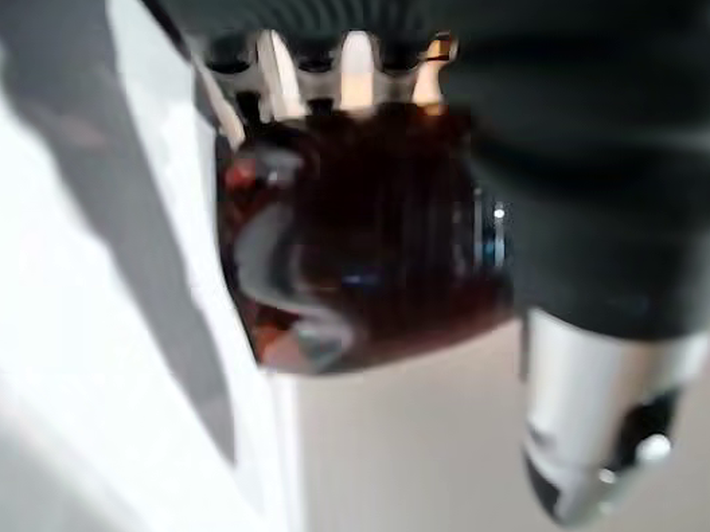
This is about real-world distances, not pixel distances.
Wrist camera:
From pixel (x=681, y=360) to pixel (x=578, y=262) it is 2.7 centimetres.
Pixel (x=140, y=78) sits 11.4 centimetres from the camera.
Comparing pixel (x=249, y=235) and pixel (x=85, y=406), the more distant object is pixel (x=249, y=235).
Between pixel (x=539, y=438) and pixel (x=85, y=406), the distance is 9.5 centimetres.
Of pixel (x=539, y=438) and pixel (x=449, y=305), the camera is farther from pixel (x=449, y=305).
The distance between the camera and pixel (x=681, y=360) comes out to 7.0 centimetres.
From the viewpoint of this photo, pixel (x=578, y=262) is 6.7 centimetres away.
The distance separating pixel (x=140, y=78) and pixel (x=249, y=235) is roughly 6.4 centimetres.
